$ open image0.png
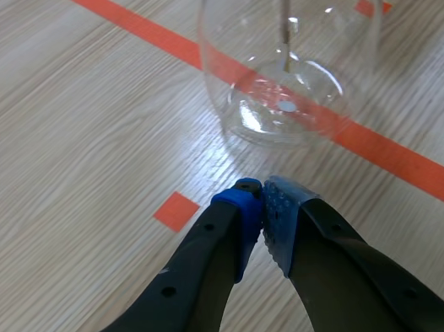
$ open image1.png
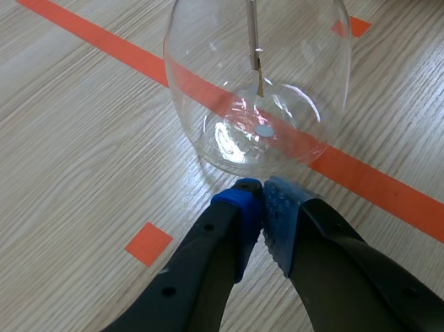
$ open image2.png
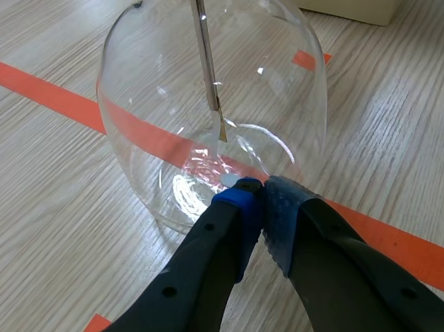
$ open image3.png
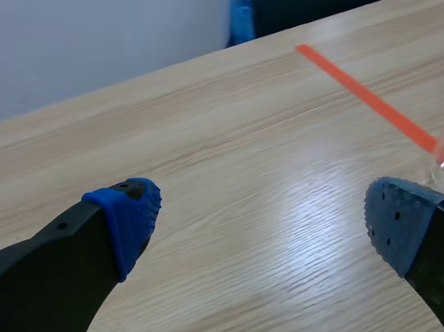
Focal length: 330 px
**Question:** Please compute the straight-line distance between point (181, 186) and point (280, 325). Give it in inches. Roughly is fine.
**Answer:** 7 inches

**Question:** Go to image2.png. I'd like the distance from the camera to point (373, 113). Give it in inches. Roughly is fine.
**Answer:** 8 inches

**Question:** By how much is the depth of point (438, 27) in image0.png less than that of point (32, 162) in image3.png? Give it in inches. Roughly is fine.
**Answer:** 7 inches

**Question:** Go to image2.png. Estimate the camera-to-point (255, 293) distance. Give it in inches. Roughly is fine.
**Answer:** 6 inches

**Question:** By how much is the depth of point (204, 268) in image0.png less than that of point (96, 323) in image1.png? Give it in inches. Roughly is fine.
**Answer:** 4 inches

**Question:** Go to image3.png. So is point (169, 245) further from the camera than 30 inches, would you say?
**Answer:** Nope

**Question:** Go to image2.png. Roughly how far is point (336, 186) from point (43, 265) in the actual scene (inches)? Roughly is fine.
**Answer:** 6 inches

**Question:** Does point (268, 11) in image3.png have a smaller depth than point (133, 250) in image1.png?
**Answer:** Nope

